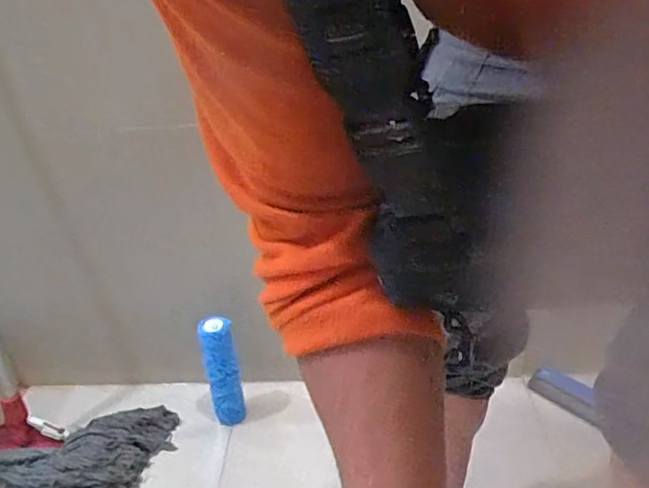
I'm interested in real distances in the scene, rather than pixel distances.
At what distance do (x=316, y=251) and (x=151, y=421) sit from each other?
3.020 feet

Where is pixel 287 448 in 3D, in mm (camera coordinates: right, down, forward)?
(-68, 375, 1026)

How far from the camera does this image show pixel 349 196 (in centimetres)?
29.4

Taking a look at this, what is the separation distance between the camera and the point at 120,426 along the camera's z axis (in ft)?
3.516

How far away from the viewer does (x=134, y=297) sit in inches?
55.47

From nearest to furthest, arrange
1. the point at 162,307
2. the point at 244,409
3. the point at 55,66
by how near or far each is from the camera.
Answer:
the point at 55,66 → the point at 244,409 → the point at 162,307

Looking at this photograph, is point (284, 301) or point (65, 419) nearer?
point (284, 301)

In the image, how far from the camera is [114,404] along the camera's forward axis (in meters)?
1.134

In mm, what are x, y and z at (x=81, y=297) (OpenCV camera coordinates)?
(-546, 120, 1252)

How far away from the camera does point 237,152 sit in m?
0.295

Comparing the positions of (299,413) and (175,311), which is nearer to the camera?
(299,413)

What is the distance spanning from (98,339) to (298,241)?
115.5cm

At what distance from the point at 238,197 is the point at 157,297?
4.128ft

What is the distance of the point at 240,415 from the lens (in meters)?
1.091

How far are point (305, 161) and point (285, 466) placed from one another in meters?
0.839

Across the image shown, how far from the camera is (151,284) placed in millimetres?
1486

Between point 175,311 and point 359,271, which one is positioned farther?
point 175,311

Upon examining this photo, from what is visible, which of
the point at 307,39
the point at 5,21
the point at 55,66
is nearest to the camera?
the point at 307,39

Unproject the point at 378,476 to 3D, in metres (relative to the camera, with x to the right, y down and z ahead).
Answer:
(0.028, 0.119, 0.285)

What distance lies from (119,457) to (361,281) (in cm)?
89.2

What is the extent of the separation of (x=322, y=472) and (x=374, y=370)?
2.516 feet

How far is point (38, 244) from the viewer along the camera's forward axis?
1101mm

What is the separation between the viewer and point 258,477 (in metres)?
0.986
